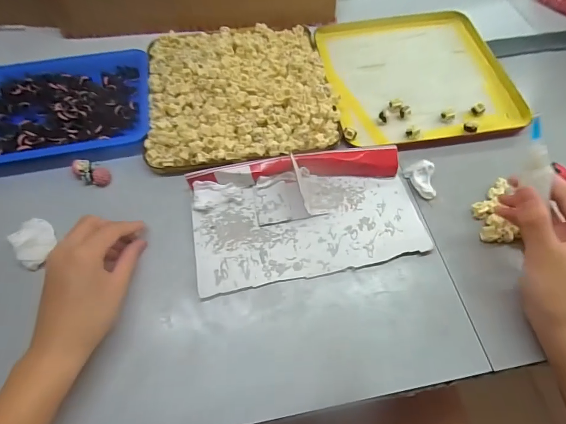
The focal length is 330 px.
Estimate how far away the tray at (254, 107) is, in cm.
43.3
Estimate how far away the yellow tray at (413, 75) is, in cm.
46.8
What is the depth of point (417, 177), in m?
0.367
